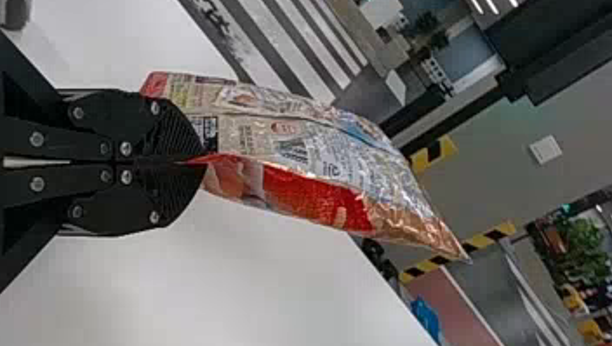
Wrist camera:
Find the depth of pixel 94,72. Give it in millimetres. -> Approximately 372 millimetres.
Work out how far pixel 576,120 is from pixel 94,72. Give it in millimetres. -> ~2165 millimetres
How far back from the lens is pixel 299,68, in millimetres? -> It's roughly 3251 millimetres from the lens.
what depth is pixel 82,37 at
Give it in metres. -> Its depth is about 0.38 metres.
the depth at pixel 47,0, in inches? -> Roughly 15 inches.
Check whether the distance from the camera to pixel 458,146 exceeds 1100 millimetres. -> Yes.
